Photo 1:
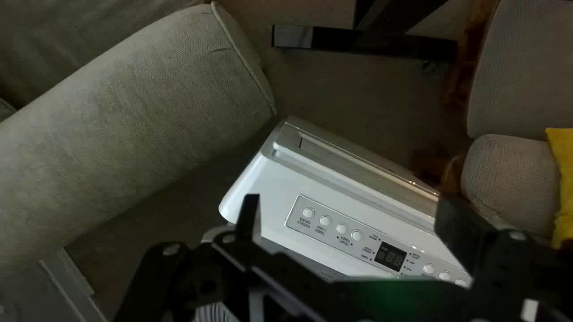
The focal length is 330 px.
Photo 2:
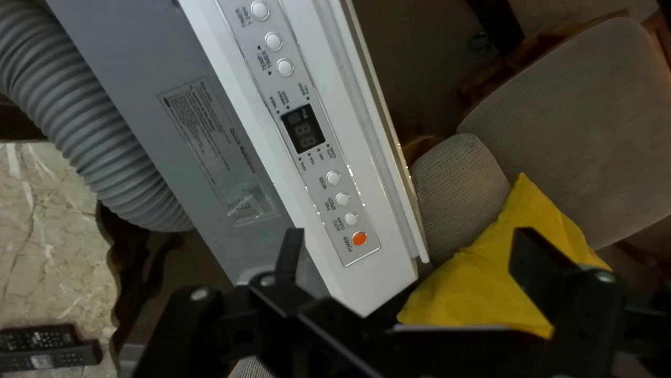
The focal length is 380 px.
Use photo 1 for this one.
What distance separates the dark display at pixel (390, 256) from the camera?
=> 45.5 cm.
